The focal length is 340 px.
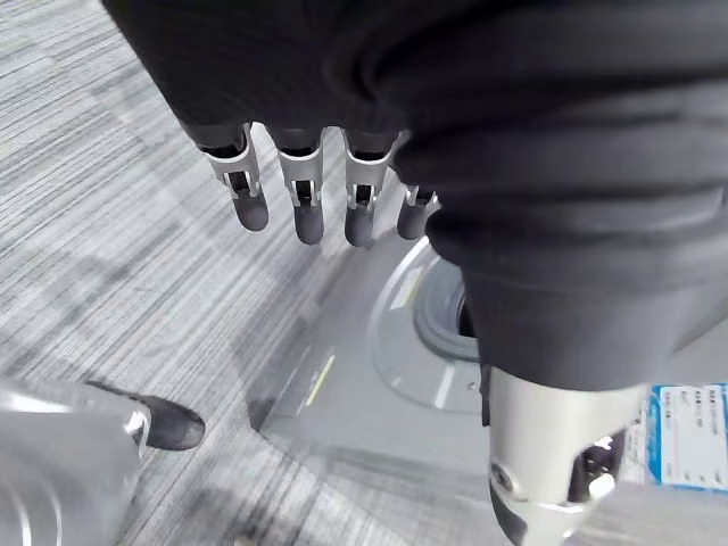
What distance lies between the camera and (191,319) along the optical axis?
55.1 centimetres

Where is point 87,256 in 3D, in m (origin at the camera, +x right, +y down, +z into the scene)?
(-0.415, -0.042, 0.496)

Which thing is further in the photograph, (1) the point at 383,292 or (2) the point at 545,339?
(1) the point at 383,292

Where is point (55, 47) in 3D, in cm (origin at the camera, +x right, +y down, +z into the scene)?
(-51.3, -38.4, 53.9)

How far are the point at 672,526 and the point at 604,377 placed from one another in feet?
0.66

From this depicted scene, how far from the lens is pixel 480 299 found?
68 millimetres

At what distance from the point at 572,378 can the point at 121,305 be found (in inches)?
23.65

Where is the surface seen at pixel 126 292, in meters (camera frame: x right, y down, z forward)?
(-0.367, 0.011, 0.512)

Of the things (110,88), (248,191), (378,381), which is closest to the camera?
(248,191)

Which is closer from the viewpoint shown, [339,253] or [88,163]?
[88,163]

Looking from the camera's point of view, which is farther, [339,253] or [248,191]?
[339,253]

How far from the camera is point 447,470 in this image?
295mm

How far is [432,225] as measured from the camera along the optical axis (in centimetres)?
7.0

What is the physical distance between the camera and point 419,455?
31.6 centimetres

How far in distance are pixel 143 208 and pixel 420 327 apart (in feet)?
1.58

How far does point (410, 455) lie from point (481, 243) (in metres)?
0.31

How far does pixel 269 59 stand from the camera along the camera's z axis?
6.1 centimetres

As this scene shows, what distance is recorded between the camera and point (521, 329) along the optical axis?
6.4 cm

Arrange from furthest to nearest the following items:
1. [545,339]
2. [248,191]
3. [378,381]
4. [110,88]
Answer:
[110,88] > [378,381] > [248,191] > [545,339]

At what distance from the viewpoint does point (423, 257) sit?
0.64m

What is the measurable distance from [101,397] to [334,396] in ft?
1.03

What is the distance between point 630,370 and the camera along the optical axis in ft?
0.20

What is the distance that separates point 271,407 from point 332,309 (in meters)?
0.22
